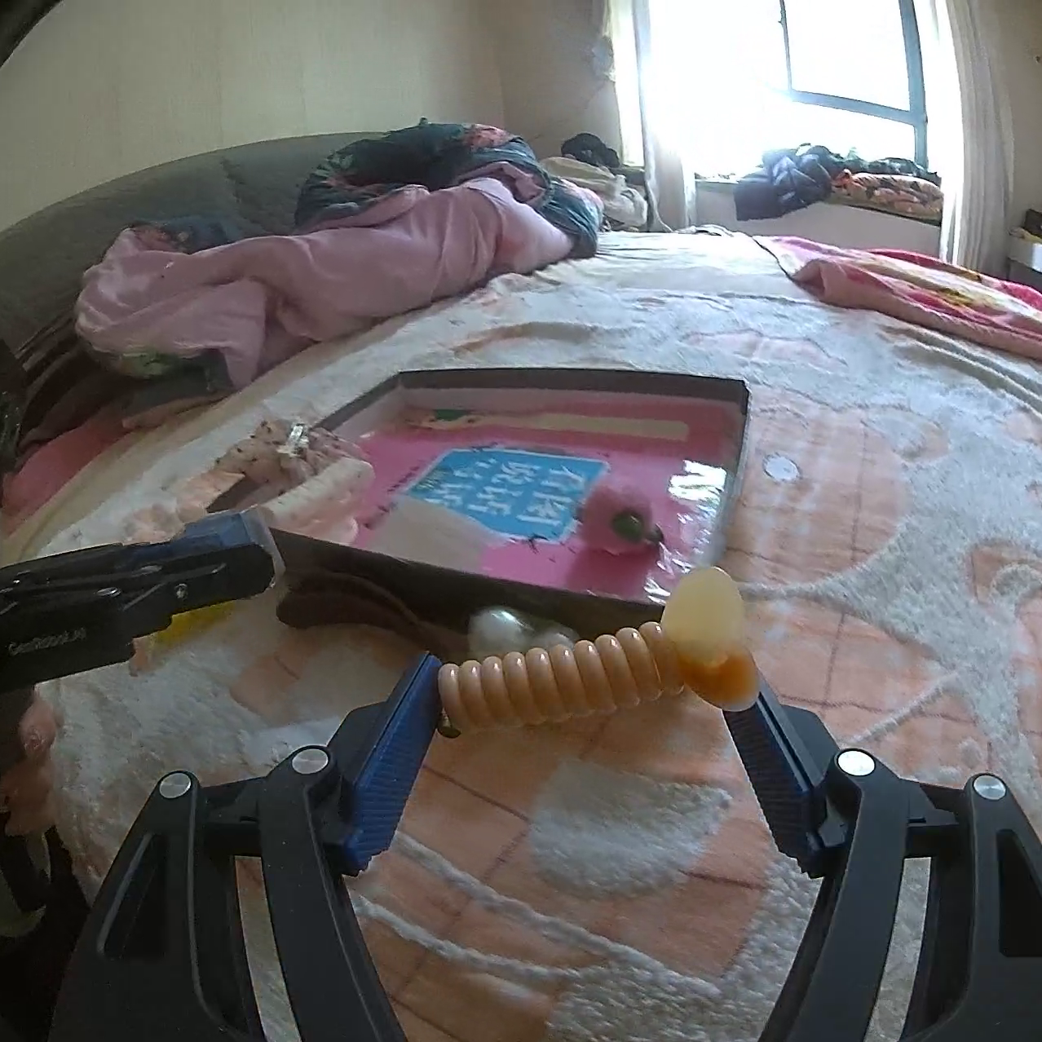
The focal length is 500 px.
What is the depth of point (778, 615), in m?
0.206
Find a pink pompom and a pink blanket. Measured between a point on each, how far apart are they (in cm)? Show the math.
Pink pompom: pixel (616, 517), depth: about 22.3 cm
Pink blanket: pixel (258, 299), depth: about 60.6 cm
Offset in the image plane: about 64.1 cm
Depth offset = 60.6 - 22.3 = 38.3 cm
Straight-line distance = sqrt(offset in the image plane^2 + depth offset^2) = sqrt(64.1^2 + 38.3^2) = 74.7 cm
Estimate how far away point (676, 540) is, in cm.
25.0
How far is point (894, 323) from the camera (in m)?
0.535
